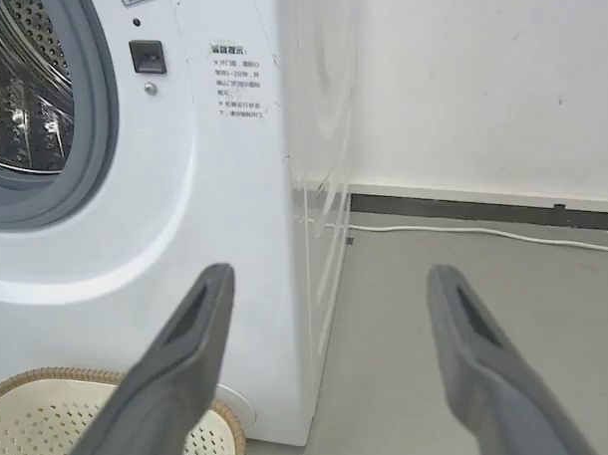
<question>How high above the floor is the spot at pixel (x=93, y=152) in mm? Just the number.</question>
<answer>403</answer>
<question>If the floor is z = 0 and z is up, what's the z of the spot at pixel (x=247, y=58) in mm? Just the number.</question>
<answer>486</answer>
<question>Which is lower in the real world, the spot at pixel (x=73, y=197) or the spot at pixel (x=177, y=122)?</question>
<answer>spot at pixel (x=73, y=197)</answer>
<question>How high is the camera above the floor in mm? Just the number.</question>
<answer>586</answer>
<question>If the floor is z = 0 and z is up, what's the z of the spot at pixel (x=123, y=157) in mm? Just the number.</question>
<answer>398</answer>
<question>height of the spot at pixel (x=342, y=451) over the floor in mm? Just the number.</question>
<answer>0</answer>
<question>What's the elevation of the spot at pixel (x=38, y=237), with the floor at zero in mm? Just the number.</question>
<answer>306</answer>
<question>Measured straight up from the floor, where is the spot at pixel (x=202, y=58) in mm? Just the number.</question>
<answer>485</answer>
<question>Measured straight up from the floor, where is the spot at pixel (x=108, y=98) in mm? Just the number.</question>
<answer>447</answer>
